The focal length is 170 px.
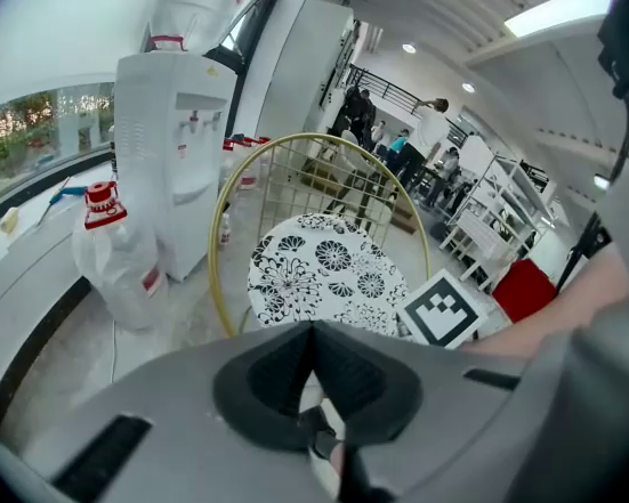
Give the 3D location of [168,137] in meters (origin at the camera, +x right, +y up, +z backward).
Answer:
(-0.402, 0.306, -0.326)

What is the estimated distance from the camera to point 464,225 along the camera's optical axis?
205.8cm

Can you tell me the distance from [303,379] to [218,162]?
0.784 meters

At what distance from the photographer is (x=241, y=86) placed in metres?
1.059

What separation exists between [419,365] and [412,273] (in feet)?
5.915

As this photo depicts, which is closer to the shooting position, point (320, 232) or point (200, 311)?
point (320, 232)

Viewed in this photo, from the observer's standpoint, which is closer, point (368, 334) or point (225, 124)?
point (368, 334)

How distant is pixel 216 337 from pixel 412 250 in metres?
2.166

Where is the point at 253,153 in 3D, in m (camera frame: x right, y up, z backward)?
(-0.102, 0.164, -0.254)

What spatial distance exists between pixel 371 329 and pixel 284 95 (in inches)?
66.48

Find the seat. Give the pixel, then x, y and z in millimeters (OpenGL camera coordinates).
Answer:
[322, 283], at (18, -73, -390)

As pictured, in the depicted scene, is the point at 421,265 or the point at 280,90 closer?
the point at 280,90

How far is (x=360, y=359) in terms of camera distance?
0.232 ft

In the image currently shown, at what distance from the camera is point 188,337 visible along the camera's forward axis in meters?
0.559

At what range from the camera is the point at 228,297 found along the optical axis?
75.2 cm

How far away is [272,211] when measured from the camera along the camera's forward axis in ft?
4.564

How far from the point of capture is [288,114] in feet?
3.933

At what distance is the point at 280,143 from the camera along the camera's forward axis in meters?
0.286
